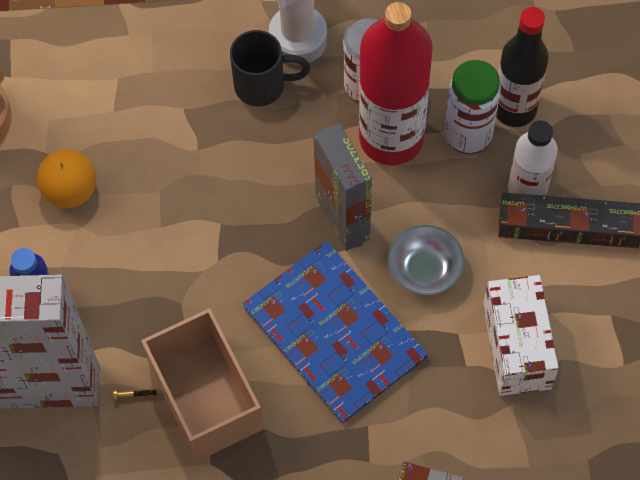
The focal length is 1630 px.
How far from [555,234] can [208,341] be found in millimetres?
468

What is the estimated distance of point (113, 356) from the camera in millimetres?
2072

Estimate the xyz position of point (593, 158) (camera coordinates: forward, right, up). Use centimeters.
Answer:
(217.6, 36.5, 10.9)

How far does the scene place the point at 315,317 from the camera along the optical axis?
207.6 cm

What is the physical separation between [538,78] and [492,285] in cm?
28.0

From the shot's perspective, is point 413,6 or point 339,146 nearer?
point 339,146

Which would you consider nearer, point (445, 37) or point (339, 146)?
point (339, 146)

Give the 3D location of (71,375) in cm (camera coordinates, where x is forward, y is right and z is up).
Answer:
(193.7, -29.6, -16.1)

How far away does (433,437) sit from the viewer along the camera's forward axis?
79.61 inches

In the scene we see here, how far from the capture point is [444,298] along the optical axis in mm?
2097

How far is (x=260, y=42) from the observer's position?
7.180ft

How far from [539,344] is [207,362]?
0.418m

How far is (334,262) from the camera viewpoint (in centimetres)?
210.6

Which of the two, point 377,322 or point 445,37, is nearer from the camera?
point 377,322

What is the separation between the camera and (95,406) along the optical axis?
6.711 ft

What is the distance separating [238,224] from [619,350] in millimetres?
519

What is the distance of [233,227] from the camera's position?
2.143 metres
